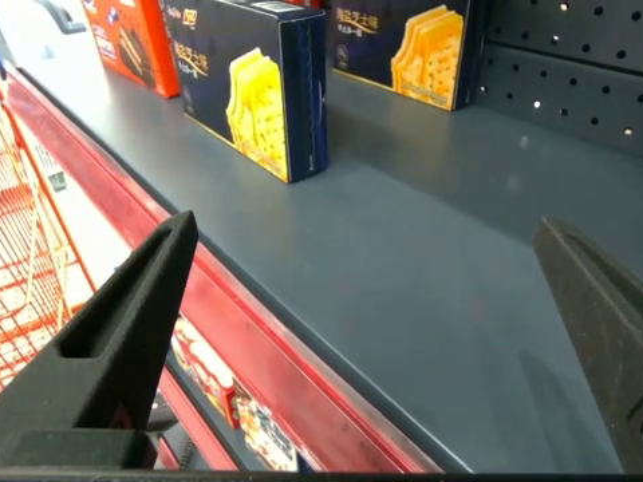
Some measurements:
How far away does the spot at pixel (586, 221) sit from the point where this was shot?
Approximately 26.8 centimeters
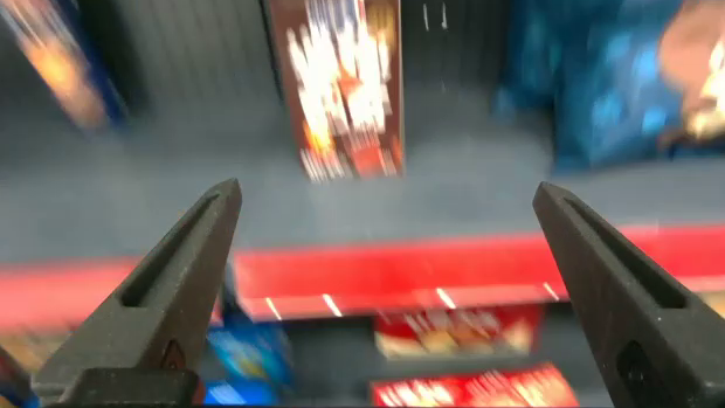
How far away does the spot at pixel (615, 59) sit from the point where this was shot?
Approximately 27.1 centimeters
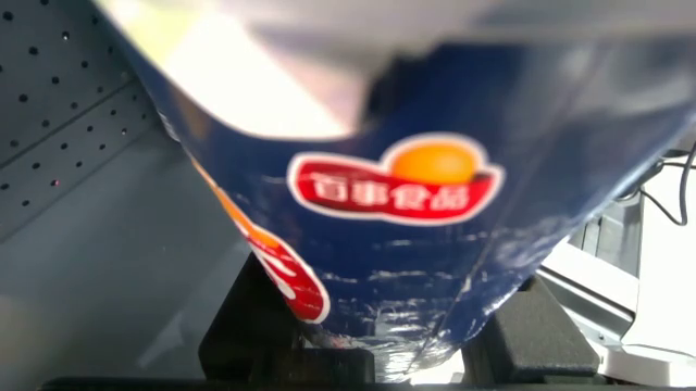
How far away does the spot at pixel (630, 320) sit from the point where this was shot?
Approximately 32.4 centimeters
